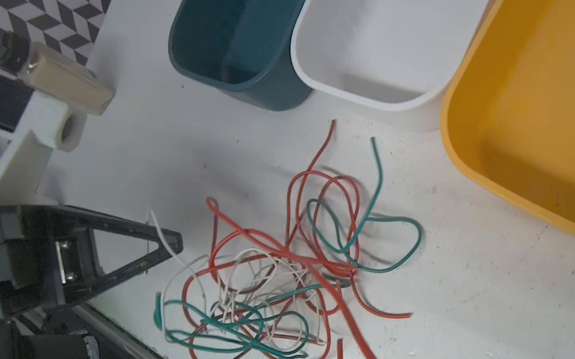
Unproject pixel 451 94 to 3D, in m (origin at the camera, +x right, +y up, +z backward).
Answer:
(0.110, 0.054, -0.236)

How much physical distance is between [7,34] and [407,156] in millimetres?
514

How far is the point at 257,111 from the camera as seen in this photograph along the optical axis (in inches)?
18.00

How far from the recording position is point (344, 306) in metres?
0.314

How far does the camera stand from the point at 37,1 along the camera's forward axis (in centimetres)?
69.9

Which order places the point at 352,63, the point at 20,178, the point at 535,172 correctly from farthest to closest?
the point at 352,63
the point at 20,178
the point at 535,172

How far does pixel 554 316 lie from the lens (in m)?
0.210

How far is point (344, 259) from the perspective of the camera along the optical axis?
1.089ft

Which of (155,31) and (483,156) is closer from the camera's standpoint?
(483,156)

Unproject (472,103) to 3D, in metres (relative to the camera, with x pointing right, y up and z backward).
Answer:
(0.137, 0.054, -0.255)

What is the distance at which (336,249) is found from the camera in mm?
333

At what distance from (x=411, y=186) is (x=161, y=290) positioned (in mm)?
322

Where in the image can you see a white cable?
(158, 229)

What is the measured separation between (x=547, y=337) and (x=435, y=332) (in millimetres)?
81

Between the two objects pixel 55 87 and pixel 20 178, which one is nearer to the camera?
pixel 20 178

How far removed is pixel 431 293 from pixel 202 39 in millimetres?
378

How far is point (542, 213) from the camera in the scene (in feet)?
0.636

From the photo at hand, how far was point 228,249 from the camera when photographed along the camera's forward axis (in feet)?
1.400
